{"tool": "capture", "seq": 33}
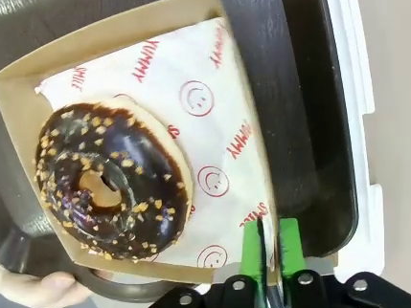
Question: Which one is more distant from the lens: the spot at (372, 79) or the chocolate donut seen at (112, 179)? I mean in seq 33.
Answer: The spot at (372, 79) is further away.

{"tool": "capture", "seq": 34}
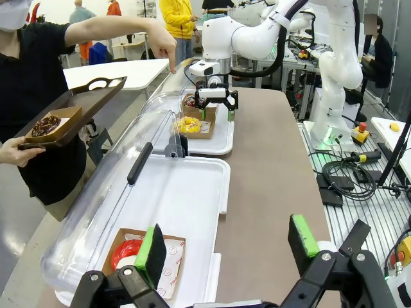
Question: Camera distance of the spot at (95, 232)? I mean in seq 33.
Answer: 6.8 inches from the camera.

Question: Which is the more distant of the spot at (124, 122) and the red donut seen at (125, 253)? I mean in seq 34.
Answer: The farther one is the spot at (124, 122).

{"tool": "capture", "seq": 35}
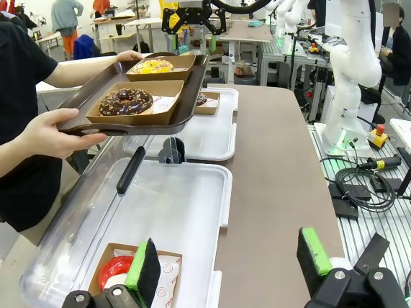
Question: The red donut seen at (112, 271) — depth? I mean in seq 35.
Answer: Depth: 15.3 inches.

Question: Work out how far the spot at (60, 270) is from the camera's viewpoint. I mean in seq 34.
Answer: About 10.2 inches from the camera.

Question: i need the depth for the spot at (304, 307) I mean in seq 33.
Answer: Estimated at 3.4 inches.

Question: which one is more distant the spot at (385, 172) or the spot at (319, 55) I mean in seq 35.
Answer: The spot at (319, 55) is the farther one.

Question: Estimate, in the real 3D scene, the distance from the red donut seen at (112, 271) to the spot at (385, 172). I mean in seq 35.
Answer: ~38.1 inches

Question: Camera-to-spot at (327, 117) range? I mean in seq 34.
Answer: 35.1 inches, roughly.

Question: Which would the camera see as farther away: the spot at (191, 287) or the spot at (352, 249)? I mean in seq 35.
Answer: The spot at (352, 249) lies farther out.

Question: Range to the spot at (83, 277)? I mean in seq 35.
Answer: Close to 15.9 inches.

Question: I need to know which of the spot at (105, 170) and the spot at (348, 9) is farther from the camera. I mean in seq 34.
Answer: The spot at (348, 9) lies farther out.

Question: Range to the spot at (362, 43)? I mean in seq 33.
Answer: Looks like 13.1 inches.

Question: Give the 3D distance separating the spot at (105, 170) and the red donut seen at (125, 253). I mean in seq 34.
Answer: They're about 6.4 inches apart.

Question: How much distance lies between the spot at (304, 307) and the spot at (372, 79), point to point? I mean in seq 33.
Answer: Roughly 14.0 inches.

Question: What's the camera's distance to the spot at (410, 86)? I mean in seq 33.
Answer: About 14.4 inches from the camera.

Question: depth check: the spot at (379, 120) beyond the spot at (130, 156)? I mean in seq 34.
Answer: yes

